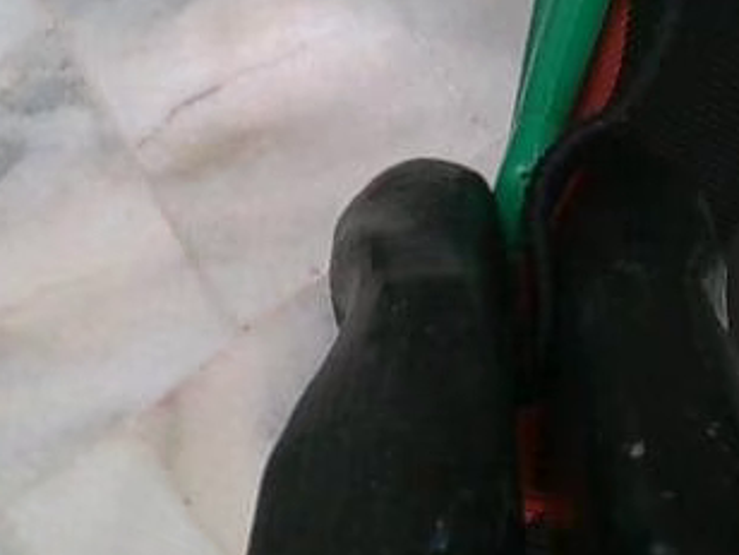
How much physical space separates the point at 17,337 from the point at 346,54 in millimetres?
389

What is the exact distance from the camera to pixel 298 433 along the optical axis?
0.245ft

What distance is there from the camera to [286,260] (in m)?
0.837

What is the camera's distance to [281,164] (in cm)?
84.5

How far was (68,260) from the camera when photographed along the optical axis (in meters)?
0.884

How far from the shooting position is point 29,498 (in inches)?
34.31

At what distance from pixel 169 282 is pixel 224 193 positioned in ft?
0.300

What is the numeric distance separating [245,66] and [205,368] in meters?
0.269

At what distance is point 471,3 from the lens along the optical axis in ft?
2.676

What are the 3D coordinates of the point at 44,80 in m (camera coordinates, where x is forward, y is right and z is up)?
(0.905, -0.302, 0.185)

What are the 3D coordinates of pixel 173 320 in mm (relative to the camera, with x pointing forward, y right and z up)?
(856, -167, -36)

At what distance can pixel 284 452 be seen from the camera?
0.248 ft

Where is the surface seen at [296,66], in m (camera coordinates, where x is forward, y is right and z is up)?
(0.849, -0.063, 0.189)

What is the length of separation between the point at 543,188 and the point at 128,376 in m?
0.814

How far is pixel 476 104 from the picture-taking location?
809mm

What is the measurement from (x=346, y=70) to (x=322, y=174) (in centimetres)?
9.4

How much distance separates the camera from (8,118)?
0.910 metres

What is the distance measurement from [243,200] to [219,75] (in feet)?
0.387
